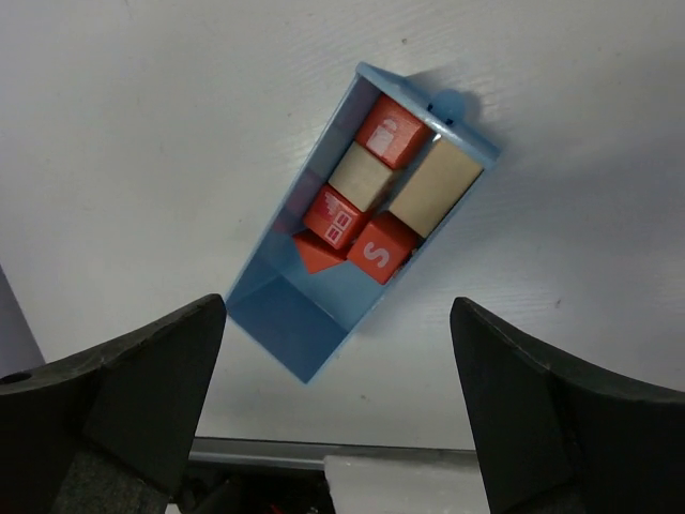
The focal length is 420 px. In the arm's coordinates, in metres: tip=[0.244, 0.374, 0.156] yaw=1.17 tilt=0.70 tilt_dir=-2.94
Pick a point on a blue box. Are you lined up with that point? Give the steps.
Blue box: pixel (301, 315)
Where the gripper would land if it went straight down: (428, 232)
Offset right in the picture ≈ -0.084 m
Offset up in the picture ≈ -0.067 m
Picture right, in the arm's axes = (cos(yaw), sin(yaw)) = (cos(1.17), sin(1.17)) = (0.390, 0.921)
Picture up, in the arm's axes = (-sin(yaw), cos(yaw)) = (-0.921, 0.390)
Move = offset right × picture right + offset up × picture up = -0.084 × (0.390, 0.921) + (-0.067) × (-0.921, 0.390) = (0.029, -0.103) m
New position = tip + move = (0.244, 0.374) + (0.029, -0.103) = (0.273, 0.271) m
Length of the move = √(0.029² + (-0.103)²) = 0.107 m
Lined up (within 0.02 m)? 0.107 ≥ 0.02, so no
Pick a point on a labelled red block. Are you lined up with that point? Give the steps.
Labelled red block: pixel (386, 241)
Where the gripper would land if it went straight down: (428, 232)
Offset right in the picture ≈ -0.021 m
Offset up in the picture ≈ -0.005 m
Picture right, in the arm's axes = (cos(yaw), sin(yaw)) = (cos(1.17), sin(1.17)) = (0.390, 0.921)
Picture up, in the arm's axes = (-sin(yaw), cos(yaw)) = (-0.921, 0.390)
Move = offset right × picture right + offset up × picture up = -0.021 × (0.390, 0.921) + (-0.005) × (-0.921, 0.390) = (-0.004, -0.021) m
New position = tip + move = (0.244, 0.374) + (-0.004, -0.021) = (0.240, 0.353) m
Length of the move = √((-0.004)² + (-0.021)²) = 0.021 m
Lined up (within 0.02 m)? 0.021 ≥ 0.02, so no
